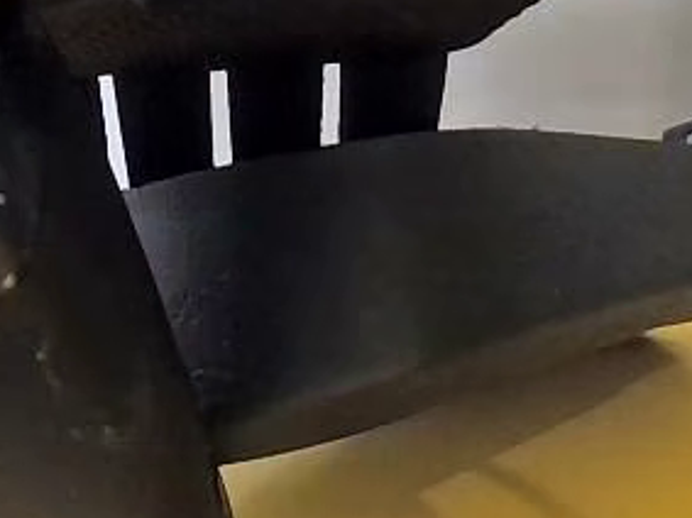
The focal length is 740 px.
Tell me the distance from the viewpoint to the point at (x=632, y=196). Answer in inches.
6.1 in.
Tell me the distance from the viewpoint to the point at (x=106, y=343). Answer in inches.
2.3 in.
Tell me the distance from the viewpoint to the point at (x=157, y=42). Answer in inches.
3.1 in.
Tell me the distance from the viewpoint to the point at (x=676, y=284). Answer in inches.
6.4 in.
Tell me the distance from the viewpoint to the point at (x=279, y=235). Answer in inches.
3.6 in.
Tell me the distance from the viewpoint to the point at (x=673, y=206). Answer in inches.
6.6 in.
